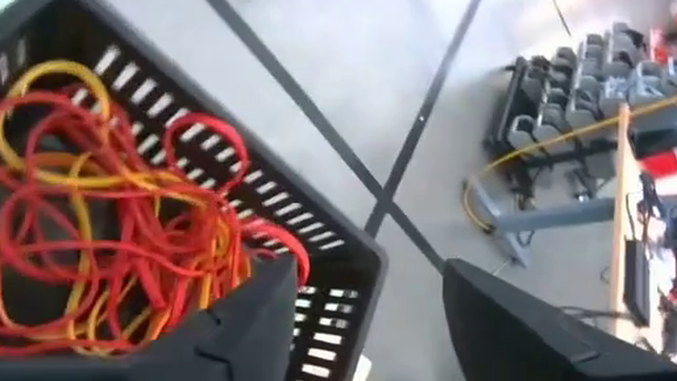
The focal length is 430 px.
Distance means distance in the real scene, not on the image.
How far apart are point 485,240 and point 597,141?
0.75 metres

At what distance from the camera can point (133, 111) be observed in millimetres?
149

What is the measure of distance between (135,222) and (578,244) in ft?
11.20

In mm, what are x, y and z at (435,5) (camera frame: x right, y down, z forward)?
(558, -1061, 2468)

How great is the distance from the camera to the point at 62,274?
0.14 meters

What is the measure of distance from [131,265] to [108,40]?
0.08 metres

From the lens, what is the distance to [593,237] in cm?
321.6

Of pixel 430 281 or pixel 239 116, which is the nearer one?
pixel 239 116

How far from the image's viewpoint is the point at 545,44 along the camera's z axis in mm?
3611

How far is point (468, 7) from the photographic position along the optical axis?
2771mm

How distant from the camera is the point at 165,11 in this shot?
1282 mm

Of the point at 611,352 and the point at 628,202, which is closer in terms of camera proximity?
the point at 611,352

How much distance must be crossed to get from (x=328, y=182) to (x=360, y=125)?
335 mm

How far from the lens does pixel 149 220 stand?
15.8 cm

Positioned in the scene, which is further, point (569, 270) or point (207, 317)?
point (569, 270)

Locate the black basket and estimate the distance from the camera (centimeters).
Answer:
(354, 270), 18.9 centimeters

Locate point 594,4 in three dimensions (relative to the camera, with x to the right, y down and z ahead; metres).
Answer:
(2.698, -1.953, 4.490)

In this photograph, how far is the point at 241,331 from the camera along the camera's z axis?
0.07m
